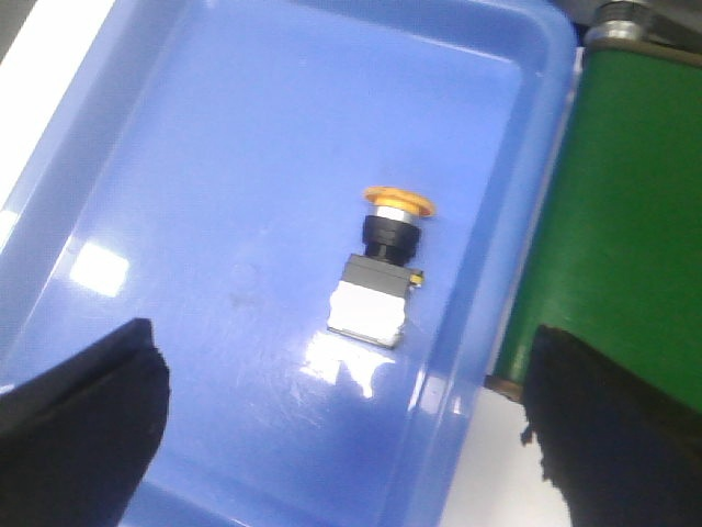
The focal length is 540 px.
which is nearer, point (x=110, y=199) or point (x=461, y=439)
point (x=461, y=439)
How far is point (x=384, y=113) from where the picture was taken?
31.1 cm
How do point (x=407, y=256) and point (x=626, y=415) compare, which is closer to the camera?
point (x=626, y=415)
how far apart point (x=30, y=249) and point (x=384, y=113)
20.8 cm
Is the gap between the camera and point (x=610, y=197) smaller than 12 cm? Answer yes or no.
no
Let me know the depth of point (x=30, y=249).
29.2 cm
